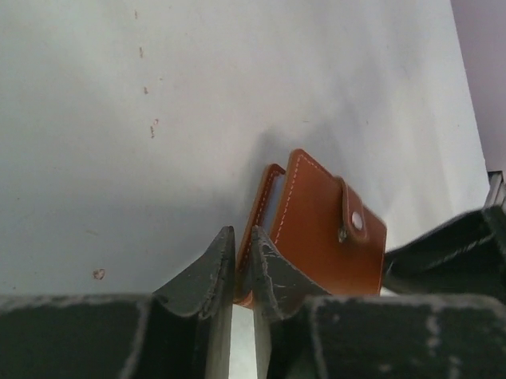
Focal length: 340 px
In the approach direction, what's the distance between the fingertips and the reddish-brown stitched leather card holder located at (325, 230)? Answer in a sentence.
To be level with the reddish-brown stitched leather card holder, the gripper must still advance 1.5cm.
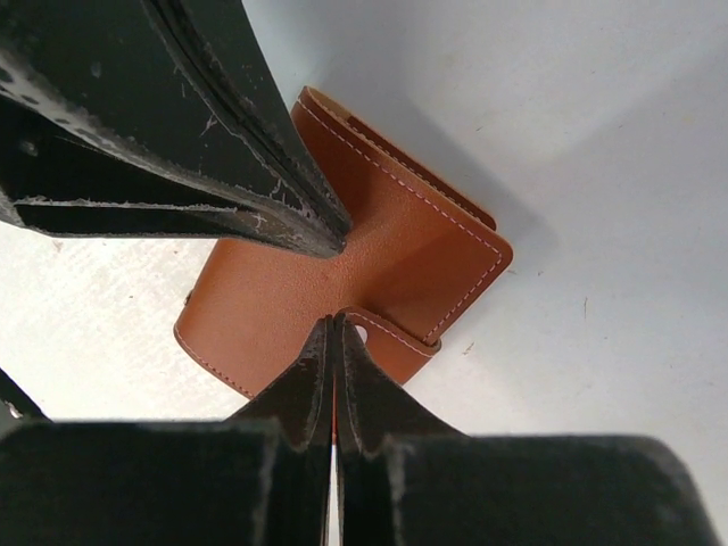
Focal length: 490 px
In the approach direction, what's the distance between the fingertips and the wallet? Answer in a sentence.
To be level with the wallet, the gripper must still advance 1.4cm.
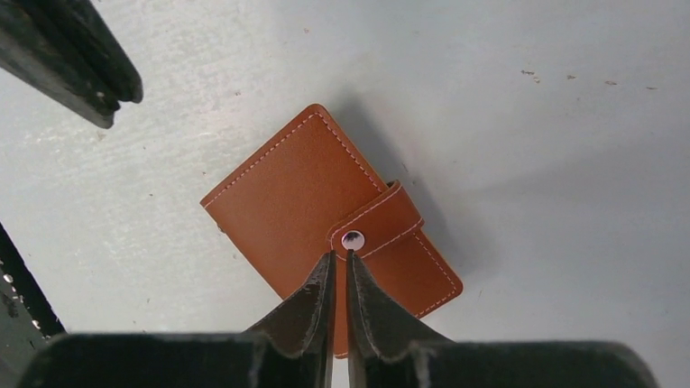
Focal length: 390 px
In the approach direction, what's the distance between the fingertips and the reddish-brown stitched leather card holder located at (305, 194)? Answer in a sentence.
To be level with the reddish-brown stitched leather card holder, the gripper must still advance 3.1cm.
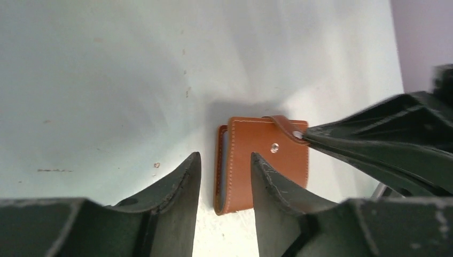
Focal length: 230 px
In the approach direction, what's the distance between the fingertips and the wallet? Answer in a sentence.
To be level with the wallet, the gripper must still advance 3.9cm.
